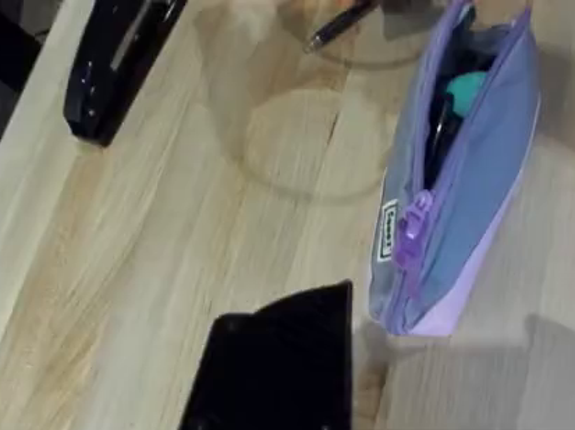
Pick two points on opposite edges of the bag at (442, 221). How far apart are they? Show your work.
Real size ~ 21.9 cm
Opposite edges: (414, 334), (491, 28)
Size in the image = sqrt((491 - 414)**2 + (334 - 28)**2) = 316 px
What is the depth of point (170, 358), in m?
0.390
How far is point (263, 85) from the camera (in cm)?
44.0
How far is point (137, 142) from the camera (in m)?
0.449
